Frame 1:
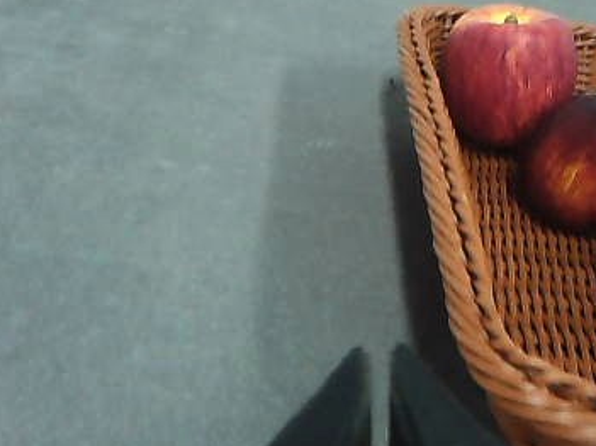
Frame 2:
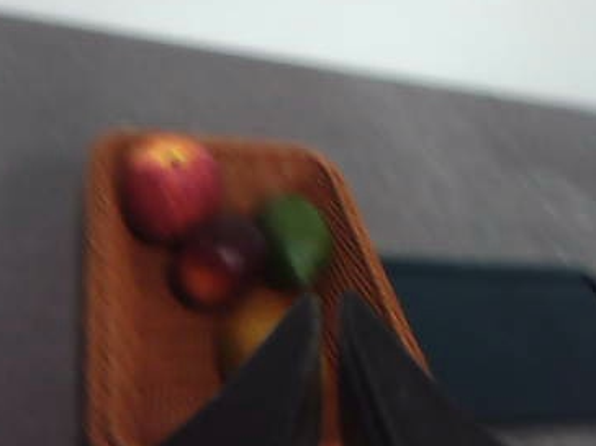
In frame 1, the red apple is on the right.
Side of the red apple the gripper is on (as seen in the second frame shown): right
